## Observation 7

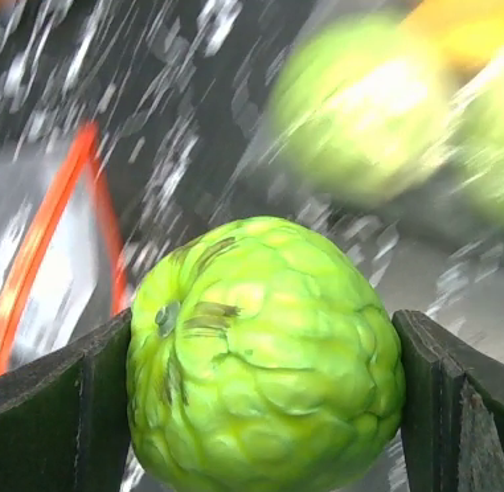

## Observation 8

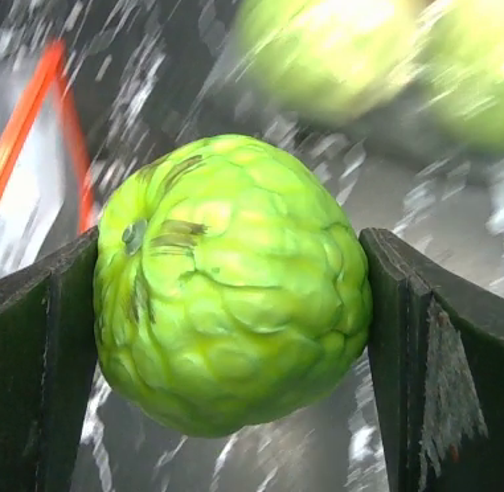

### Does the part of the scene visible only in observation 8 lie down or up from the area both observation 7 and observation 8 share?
down

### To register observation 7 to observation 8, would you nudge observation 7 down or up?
up

